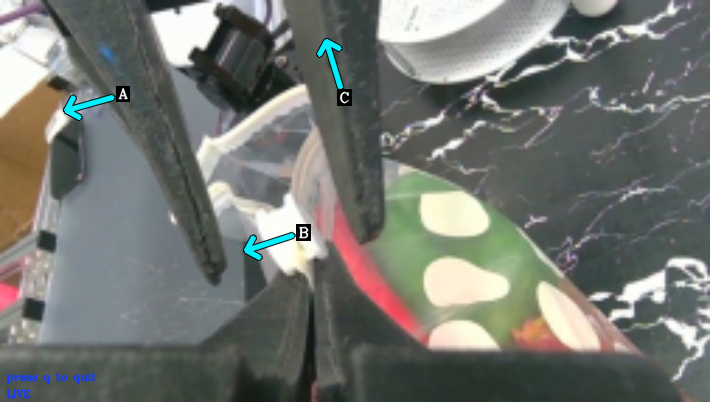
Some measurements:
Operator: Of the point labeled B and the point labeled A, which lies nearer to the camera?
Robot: point labeled B
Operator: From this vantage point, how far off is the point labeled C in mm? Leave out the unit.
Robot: 101
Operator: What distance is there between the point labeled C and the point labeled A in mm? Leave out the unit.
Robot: 1031
